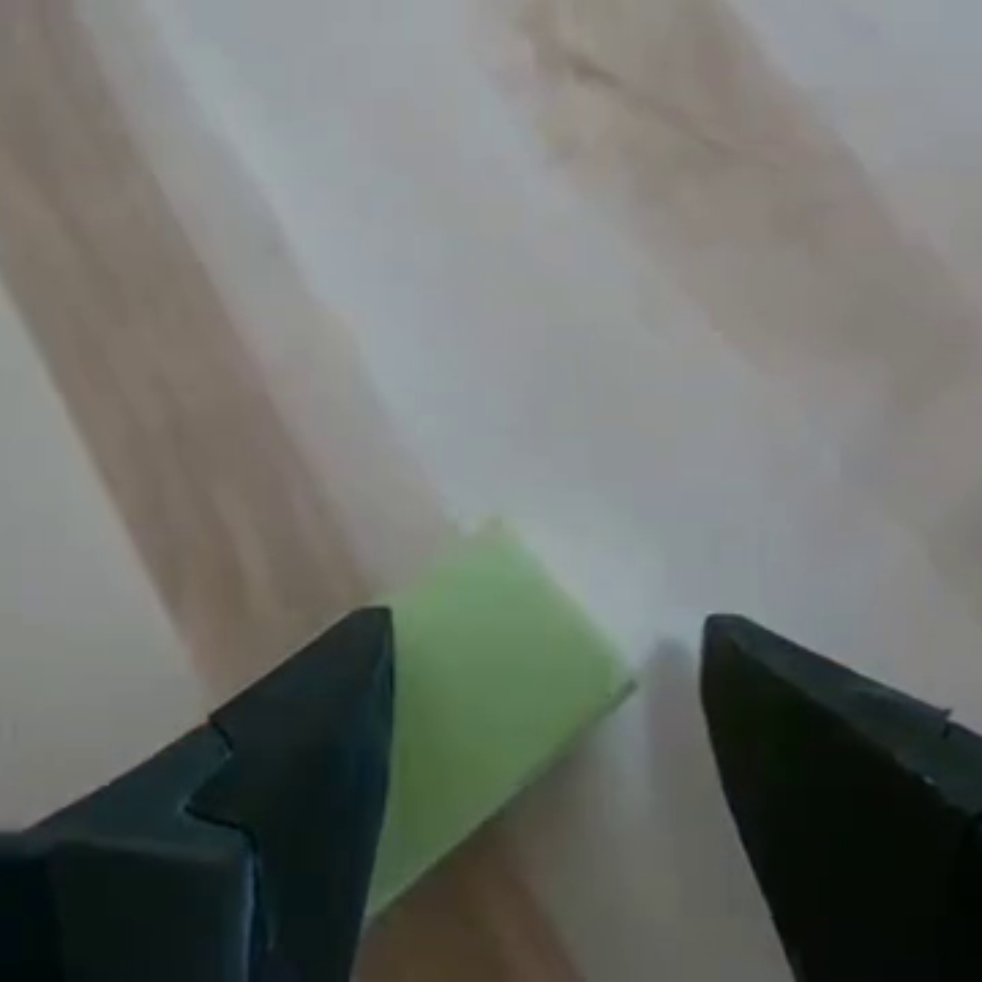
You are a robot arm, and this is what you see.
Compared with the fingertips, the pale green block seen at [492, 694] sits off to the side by 8 mm to the left.
